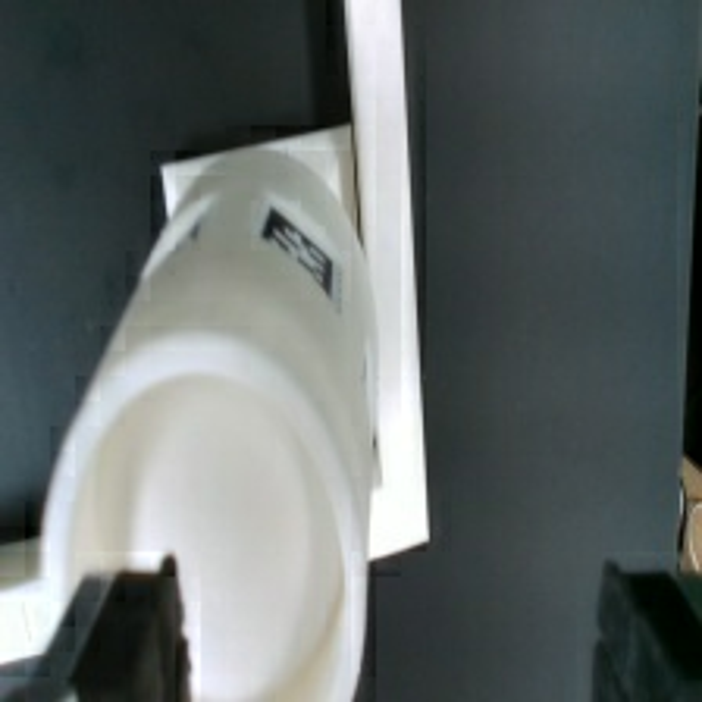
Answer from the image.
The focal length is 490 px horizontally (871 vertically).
Q1. Checking: how far is the spot at pixel (48, 280) from my camera right now in m?
A1. Roughly 0.230 meters.

Q2. Depth reading at the spot at pixel (672, 186) in m?
A2. Roughly 0.246 meters.

Q3. More than 0.33 meters between the camera and the spot at pixel (408, 358)? Reply YES or NO.
A3. NO.

Q4. distance camera the spot at pixel (64, 130)
[m]
A4. Roughly 0.221 meters.

Q5. Estimate depth: the spot at pixel (4, 346). [m]
A5. Roughly 0.232 meters.

Q6. How far into the scene is the spot at pixel (311, 57), counting from the camera in m?
A6. Roughly 0.224 meters.

